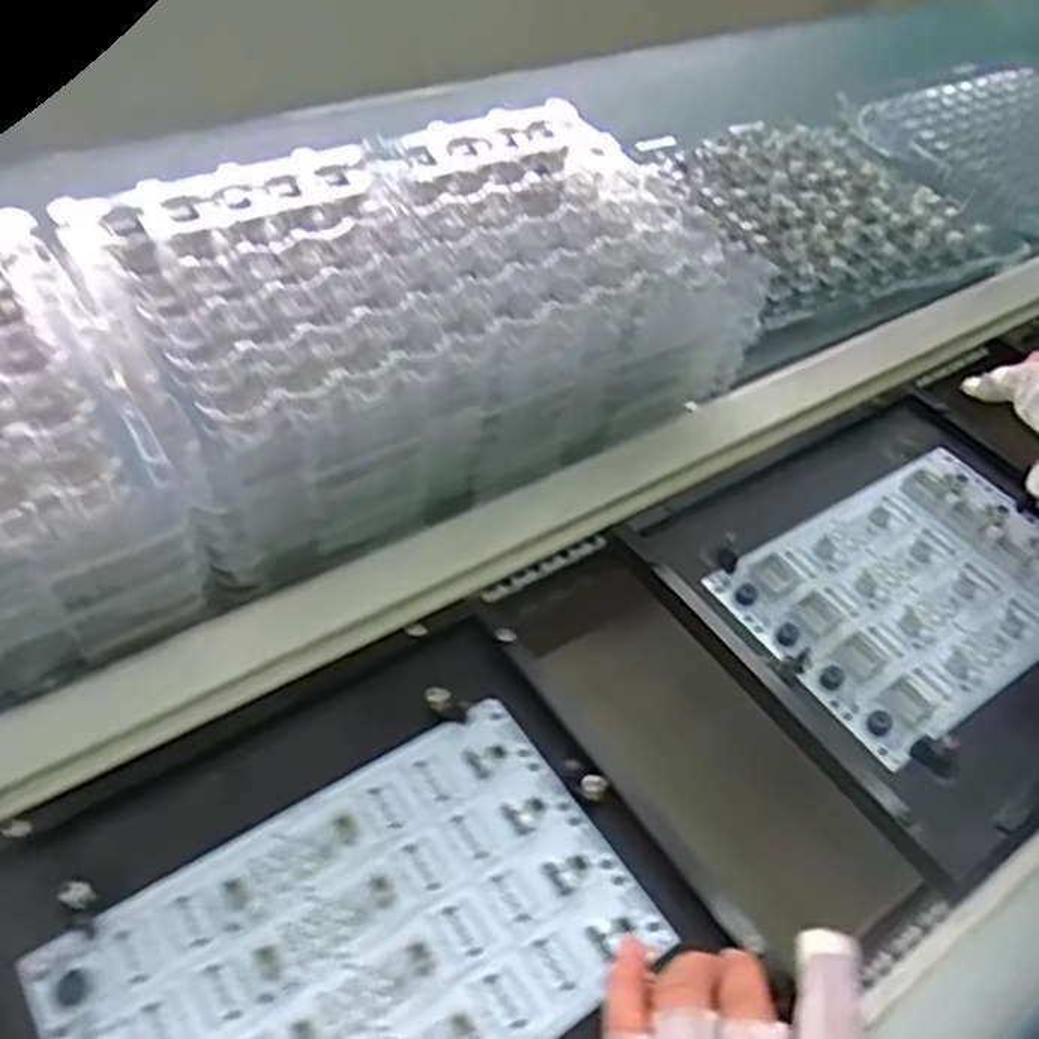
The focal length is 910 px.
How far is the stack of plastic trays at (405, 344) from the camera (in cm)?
53.2
